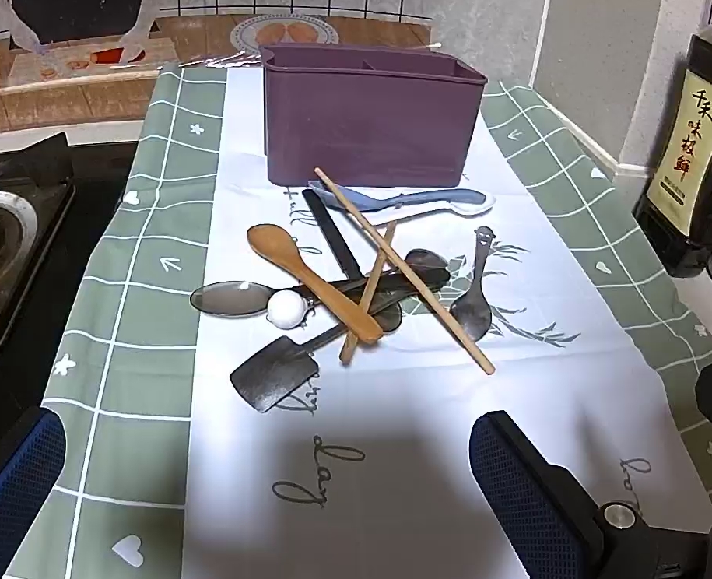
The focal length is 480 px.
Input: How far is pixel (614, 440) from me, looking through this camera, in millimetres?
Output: Maybe 248 millimetres.
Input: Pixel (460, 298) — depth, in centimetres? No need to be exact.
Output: Estimated at 32 centimetres.
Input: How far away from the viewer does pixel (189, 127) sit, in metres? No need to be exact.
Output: Roughly 0.42 metres from the viewpoint.
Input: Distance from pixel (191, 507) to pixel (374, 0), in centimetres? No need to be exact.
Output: Somewhere around 50 centimetres.
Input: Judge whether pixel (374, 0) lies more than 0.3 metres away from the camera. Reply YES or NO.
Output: YES
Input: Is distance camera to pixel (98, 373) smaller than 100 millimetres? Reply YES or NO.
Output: NO
